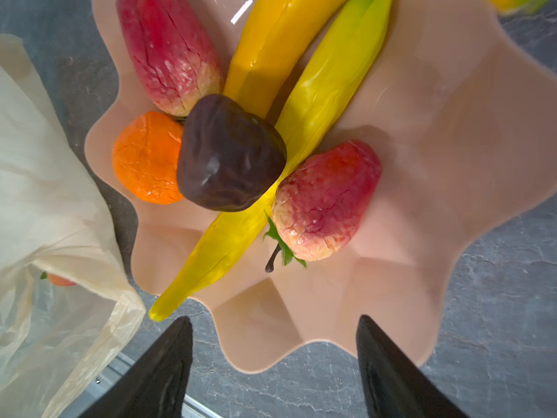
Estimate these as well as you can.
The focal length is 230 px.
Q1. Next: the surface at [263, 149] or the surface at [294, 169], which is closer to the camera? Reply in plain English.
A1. Closer: the surface at [263, 149]

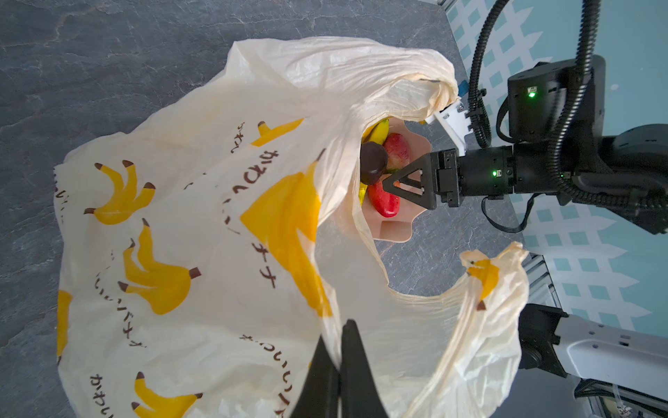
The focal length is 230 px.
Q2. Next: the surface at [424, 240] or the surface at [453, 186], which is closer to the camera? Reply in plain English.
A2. Closer: the surface at [453, 186]

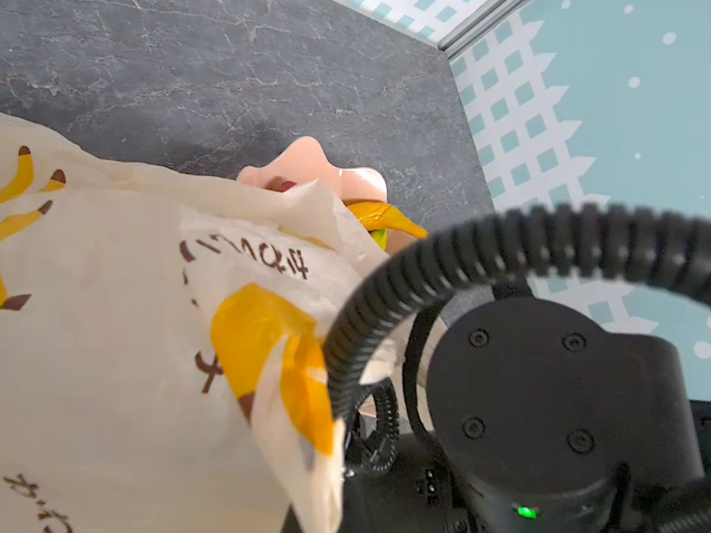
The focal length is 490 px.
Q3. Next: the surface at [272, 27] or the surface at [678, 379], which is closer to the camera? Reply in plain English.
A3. Closer: the surface at [678, 379]

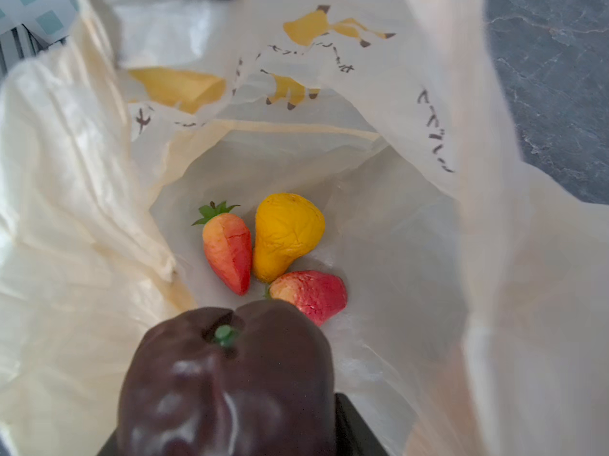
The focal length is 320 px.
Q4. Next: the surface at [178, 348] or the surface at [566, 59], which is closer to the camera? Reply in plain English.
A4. Closer: the surface at [178, 348]

